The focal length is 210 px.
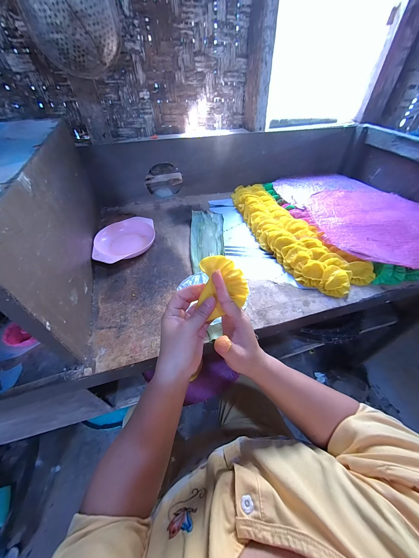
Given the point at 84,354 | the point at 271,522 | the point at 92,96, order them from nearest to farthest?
the point at 271,522
the point at 84,354
the point at 92,96

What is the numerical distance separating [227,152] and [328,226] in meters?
0.406

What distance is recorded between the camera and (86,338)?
14.57 inches

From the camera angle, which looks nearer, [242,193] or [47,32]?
[47,32]

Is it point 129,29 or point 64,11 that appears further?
point 129,29

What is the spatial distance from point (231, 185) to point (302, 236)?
370 millimetres

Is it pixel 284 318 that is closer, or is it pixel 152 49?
pixel 284 318

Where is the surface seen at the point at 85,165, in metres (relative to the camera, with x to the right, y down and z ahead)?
(-0.355, -0.326, 0.602)

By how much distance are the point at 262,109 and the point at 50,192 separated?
0.684 meters

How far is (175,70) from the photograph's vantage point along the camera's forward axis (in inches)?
25.65

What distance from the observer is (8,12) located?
1.606ft

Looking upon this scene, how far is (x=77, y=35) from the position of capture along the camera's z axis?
428 millimetres

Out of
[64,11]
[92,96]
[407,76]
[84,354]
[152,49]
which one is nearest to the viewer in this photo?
[84,354]

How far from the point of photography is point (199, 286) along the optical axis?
0.938ft

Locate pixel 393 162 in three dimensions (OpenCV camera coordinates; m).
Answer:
(0.591, -0.373, 0.674)

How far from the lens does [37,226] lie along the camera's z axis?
28.9cm

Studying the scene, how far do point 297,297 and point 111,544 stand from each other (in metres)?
0.426

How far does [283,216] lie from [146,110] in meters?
0.578

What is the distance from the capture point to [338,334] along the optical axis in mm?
668

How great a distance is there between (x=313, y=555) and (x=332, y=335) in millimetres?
589

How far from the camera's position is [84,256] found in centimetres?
45.2

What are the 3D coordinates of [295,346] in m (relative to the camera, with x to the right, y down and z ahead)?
(0.278, 0.216, 0.676)

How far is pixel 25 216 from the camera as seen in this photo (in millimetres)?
266
